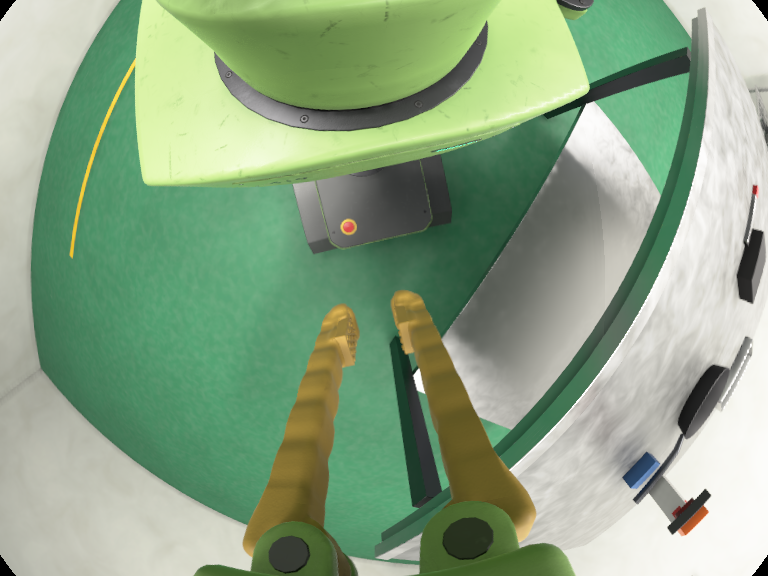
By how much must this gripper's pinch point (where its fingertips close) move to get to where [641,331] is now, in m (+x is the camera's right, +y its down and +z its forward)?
(0.325, 0.036, 0.071)

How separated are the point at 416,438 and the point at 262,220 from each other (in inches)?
37.08

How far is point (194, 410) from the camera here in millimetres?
1287

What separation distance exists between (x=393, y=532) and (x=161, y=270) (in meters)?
1.38

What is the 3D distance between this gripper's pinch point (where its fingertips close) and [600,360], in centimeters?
28.1

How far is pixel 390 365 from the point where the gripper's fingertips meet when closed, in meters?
1.11

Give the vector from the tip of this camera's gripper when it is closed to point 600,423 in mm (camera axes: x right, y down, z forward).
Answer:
(312, 174, 111)

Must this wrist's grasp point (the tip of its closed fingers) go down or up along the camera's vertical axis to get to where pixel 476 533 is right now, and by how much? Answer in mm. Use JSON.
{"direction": "down", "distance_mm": 26}

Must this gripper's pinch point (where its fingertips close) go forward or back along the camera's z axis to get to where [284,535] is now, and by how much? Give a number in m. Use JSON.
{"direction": "back", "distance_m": 0.132}

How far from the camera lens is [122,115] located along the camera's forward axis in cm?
80.0

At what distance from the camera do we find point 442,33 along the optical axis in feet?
0.26

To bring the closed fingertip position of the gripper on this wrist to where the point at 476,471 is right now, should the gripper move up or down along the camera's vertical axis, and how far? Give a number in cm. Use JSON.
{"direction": "down", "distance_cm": 2.3}

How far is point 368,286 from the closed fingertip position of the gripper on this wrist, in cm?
95.5

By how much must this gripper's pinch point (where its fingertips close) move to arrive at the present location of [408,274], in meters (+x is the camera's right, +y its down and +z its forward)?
(0.103, -0.072, 0.947)

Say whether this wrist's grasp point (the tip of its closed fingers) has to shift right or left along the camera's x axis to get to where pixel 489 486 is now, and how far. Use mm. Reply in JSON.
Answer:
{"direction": "right", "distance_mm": 28}

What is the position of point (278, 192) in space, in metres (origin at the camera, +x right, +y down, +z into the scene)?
(-0.410, -0.371, 1.000)

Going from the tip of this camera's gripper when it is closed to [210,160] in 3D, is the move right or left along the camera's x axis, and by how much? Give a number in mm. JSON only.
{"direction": "left", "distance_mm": 115}

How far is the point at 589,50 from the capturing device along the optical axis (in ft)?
2.67

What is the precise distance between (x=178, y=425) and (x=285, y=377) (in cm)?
98.1

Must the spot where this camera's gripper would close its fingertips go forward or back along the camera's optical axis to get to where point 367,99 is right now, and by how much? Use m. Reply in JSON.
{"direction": "back", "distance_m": 0.038}
